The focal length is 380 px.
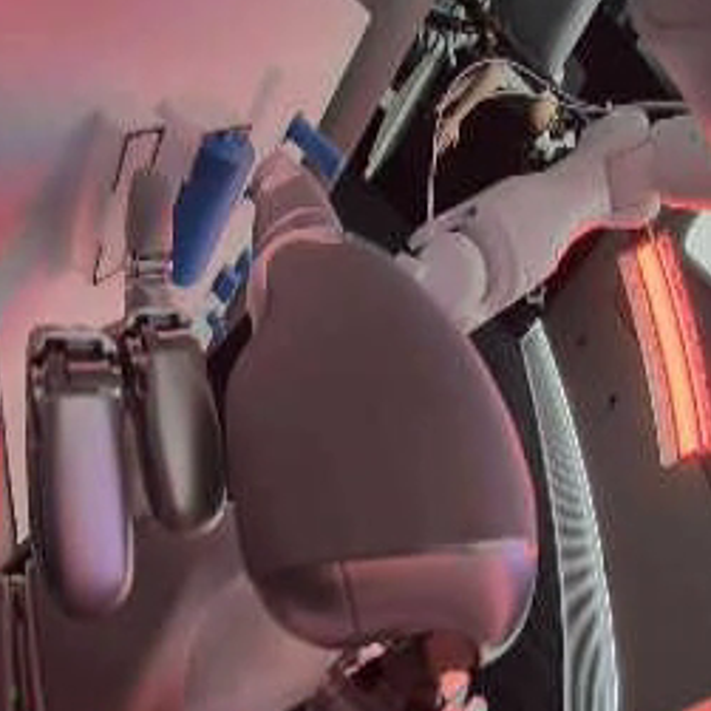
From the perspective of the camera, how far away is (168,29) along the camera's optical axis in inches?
3.66

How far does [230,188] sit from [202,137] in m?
0.02

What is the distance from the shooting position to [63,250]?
0.10 metres

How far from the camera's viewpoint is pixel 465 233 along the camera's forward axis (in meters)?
0.45

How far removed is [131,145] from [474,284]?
39.6 cm

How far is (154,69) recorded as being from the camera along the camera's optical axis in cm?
9.8

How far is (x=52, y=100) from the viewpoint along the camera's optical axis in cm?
6.7

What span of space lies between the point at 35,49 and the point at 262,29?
0.379 feet

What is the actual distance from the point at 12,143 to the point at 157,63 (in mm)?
55

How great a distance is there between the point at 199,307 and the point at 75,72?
249mm

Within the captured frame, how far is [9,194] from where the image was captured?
0.227 feet

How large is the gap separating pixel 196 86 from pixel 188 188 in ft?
0.11

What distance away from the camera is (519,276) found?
44.9 cm

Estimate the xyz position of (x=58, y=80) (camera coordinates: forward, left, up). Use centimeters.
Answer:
(6.5, 7.3, 5.7)

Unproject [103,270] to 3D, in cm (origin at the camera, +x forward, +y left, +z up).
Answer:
(12.0, 9.4, 2.5)

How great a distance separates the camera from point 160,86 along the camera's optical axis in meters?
0.11

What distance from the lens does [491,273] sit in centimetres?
44.8

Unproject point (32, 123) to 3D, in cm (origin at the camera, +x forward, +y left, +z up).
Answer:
(6.5, 8.0, 4.8)
